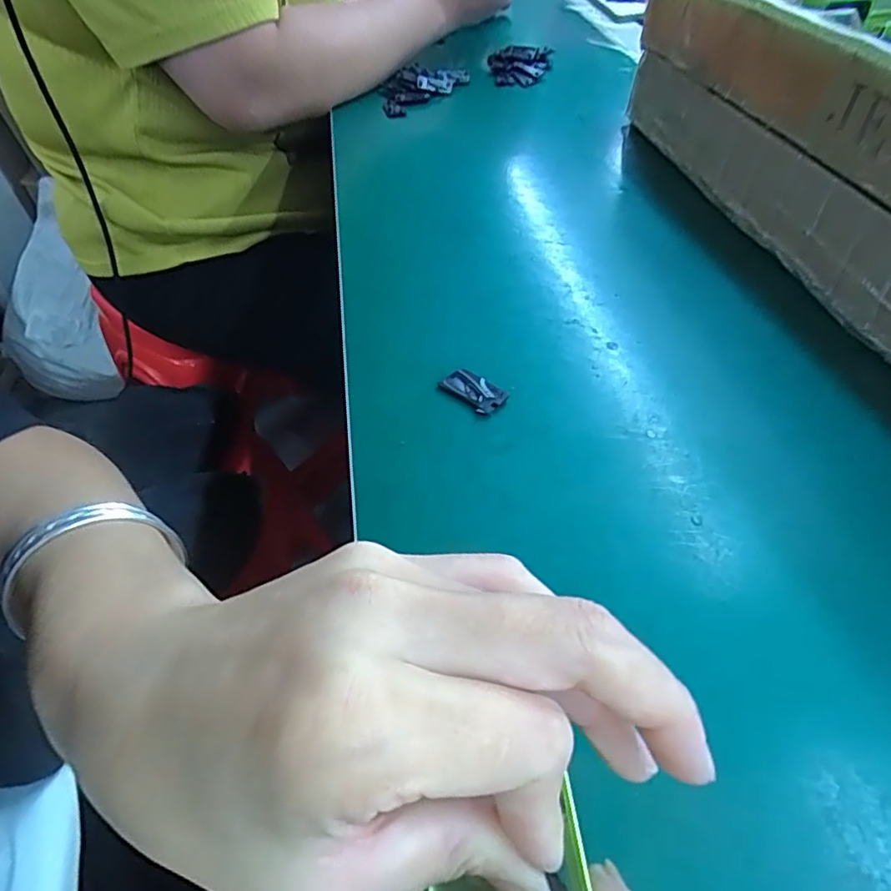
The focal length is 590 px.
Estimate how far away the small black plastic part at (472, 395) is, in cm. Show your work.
Edge pixels: (447, 374), (500, 409)
Physical span ≈ 3.1 cm
Apparent span = sqrt((500 - 447)^2 + (409 - 374)^2) = 64 px
Depth = focal length * physical span / apparent span = 590 * 3.1 / 64 = 28.6 cm
